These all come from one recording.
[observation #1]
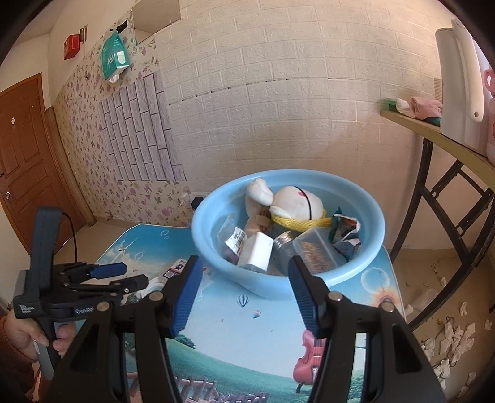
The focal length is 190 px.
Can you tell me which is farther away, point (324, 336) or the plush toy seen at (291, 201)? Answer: the plush toy seen at (291, 201)
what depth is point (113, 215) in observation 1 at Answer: 1484 mm
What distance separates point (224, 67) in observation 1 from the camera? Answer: 574 mm
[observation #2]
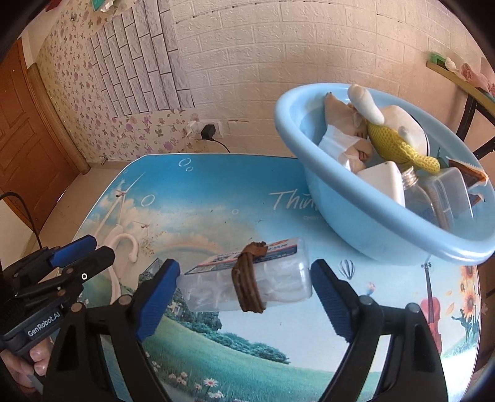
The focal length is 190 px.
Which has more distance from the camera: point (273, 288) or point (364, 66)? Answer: point (364, 66)
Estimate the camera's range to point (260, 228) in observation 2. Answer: 181 mm
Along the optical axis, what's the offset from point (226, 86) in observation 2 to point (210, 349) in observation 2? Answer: -490 mm
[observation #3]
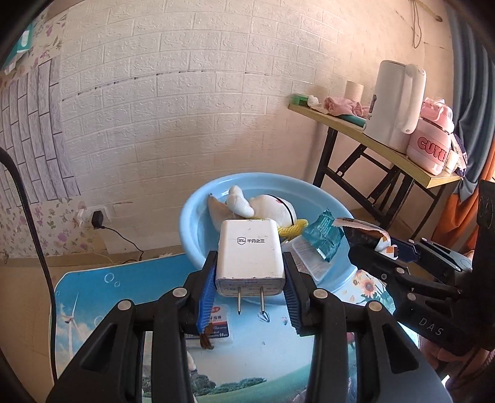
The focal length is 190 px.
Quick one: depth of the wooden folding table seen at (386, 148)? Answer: 331 mm
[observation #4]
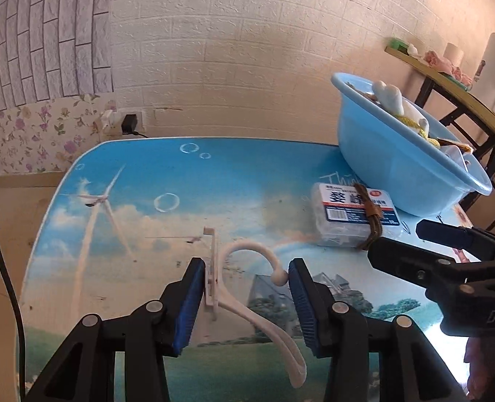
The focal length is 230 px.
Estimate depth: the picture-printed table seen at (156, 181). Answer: 194 mm
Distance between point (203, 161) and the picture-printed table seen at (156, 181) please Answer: 52 mm
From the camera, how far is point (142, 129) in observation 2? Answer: 914 mm
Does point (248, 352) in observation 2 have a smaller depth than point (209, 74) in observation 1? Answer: yep
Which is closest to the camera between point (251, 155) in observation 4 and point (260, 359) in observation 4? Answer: point (260, 359) in observation 4
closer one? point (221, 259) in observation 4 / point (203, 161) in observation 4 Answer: point (221, 259) in observation 4
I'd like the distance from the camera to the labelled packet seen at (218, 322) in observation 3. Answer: 188 mm
